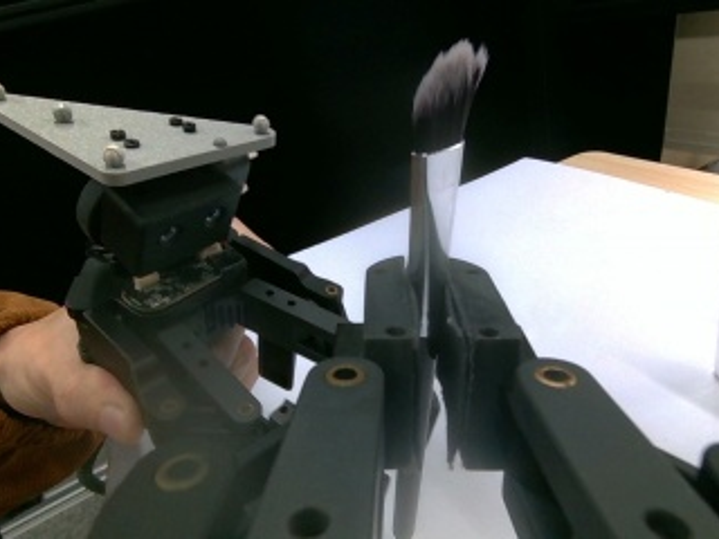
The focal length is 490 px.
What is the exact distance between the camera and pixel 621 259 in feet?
1.187

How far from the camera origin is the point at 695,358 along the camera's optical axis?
0.863 feet

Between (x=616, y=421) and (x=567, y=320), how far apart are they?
28.4 centimetres

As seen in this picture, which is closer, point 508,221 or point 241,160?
point 241,160

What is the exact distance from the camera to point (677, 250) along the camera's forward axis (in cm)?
35.2

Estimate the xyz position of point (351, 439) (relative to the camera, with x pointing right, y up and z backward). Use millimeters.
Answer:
(-1, -19, -56)

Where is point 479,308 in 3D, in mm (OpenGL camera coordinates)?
(21, -7, -83)

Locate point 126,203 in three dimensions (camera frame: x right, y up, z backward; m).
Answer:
(-0.076, 0.022, -0.163)

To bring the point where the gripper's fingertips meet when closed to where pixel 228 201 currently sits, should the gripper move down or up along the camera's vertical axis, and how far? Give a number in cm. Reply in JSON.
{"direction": "up", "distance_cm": 3.2}

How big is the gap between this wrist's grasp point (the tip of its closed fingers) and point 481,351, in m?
0.039

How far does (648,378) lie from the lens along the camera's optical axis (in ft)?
0.853

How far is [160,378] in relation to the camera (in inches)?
6.19

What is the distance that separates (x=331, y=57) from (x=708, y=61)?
1.104m

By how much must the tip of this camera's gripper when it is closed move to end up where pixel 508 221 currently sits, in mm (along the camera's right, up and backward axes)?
(130, 53, -350)

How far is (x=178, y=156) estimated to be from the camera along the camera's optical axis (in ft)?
0.537

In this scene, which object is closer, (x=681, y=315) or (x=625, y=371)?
(x=625, y=371)

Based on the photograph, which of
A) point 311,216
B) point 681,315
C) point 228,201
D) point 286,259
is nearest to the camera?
point 228,201

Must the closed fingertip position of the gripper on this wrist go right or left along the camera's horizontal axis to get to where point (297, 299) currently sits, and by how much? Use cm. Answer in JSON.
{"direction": "left", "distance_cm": 3.8}

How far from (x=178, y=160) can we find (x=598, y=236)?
0.349m

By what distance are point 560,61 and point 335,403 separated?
122.1 cm

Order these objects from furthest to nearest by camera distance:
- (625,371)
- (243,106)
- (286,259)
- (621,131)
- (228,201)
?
(621,131) → (243,106) → (625,371) → (286,259) → (228,201)

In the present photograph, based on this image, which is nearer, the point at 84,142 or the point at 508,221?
the point at 84,142

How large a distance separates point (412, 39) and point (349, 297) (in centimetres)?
72.8

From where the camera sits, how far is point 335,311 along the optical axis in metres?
0.198

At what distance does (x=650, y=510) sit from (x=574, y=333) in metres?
0.285

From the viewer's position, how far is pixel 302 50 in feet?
2.939

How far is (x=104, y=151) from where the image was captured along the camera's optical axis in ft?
0.499
